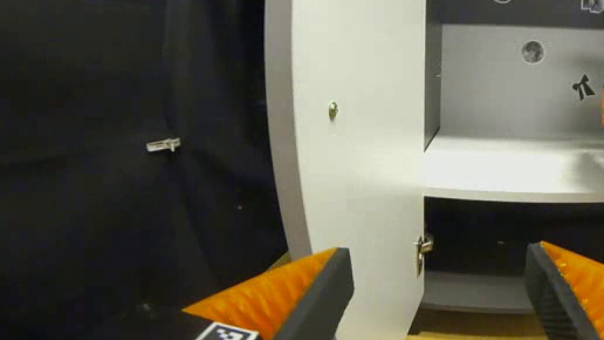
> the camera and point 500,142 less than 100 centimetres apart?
Yep.
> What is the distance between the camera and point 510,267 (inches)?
19.6 inches.
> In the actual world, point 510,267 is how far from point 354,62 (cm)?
47.1 centimetres.
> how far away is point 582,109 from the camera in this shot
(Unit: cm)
50.2 centimetres.
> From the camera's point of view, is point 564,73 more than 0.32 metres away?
Yep.
